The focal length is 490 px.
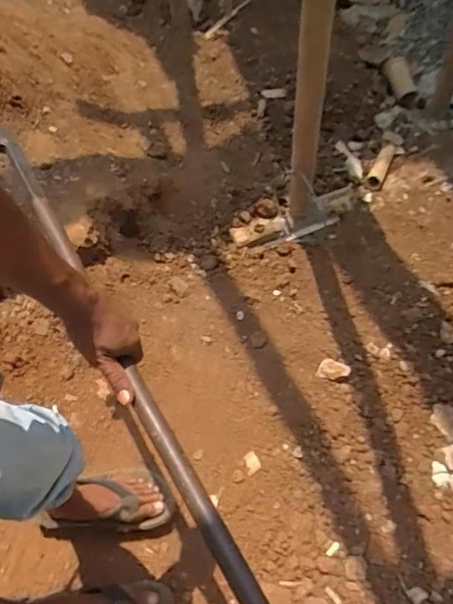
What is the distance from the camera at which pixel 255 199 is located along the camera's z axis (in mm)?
1464

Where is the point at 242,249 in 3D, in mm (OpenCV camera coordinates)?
(47, -146, 1420)

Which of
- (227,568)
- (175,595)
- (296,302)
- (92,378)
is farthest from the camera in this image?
(296,302)

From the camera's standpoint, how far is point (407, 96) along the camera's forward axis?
1.811 meters

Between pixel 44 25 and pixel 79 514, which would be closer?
pixel 79 514

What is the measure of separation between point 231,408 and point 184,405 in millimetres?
114

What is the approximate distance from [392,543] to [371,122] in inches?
53.73

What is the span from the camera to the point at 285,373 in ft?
3.835

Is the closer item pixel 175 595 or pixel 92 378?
pixel 175 595

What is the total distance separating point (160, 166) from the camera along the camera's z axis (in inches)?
59.65

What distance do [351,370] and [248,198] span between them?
0.610m

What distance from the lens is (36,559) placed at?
972 mm

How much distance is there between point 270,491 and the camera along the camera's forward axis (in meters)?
0.997

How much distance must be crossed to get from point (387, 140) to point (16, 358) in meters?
1.360

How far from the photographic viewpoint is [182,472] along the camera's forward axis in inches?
19.71

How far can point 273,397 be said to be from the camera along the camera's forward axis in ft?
3.739

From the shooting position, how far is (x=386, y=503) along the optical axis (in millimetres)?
1011

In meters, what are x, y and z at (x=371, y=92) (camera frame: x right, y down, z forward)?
(0.510, -0.730, 1.795)

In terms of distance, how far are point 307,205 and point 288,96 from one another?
39.1cm

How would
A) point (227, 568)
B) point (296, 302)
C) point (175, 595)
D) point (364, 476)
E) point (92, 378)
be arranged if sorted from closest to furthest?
point (227, 568) < point (175, 595) < point (364, 476) < point (92, 378) < point (296, 302)

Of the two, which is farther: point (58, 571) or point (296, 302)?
point (296, 302)

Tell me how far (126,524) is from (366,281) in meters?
0.853

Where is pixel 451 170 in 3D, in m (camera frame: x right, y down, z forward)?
(0.725, -0.420, 1.622)
